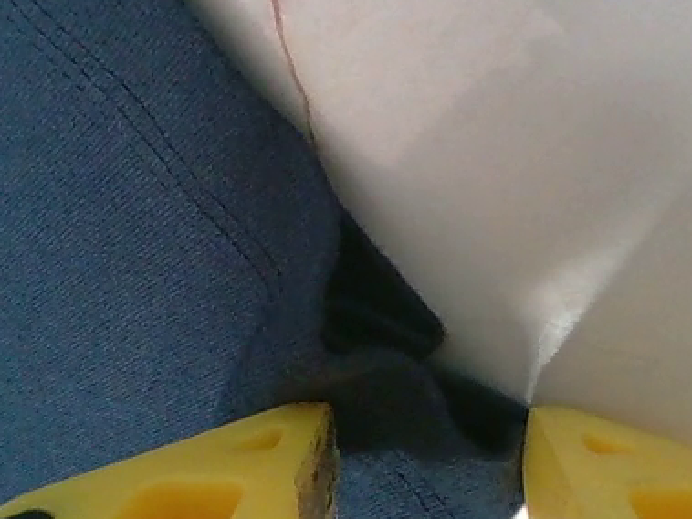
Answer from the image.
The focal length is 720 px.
**Question:** If this photo were mirrored left to right, would the part of the navy cloth located at (92, 231) end up on the left half?
**Answer:** no

**Question:** Which way should the navy cloth located at (92, 231) slide to reach the nearer side edge of the photo, right or left?
**Answer:** left

